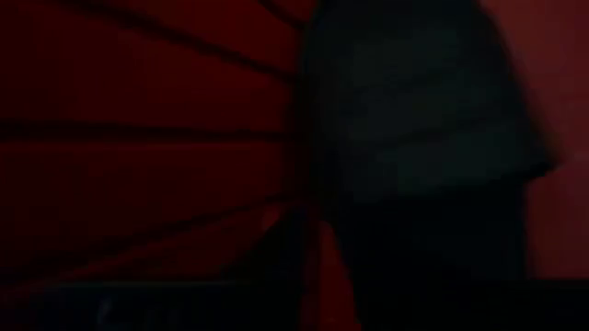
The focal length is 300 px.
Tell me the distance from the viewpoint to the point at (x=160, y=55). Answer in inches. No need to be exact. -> I'd say 3in.
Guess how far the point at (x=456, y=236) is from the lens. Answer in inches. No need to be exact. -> About 5in from the camera.
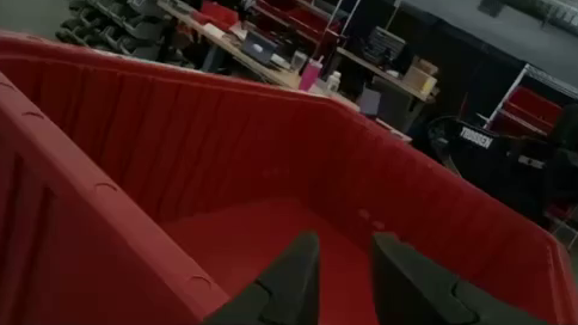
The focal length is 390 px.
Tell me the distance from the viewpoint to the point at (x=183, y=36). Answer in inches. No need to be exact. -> I'd say 122in.
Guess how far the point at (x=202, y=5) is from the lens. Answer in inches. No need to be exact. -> About 112in from the camera.
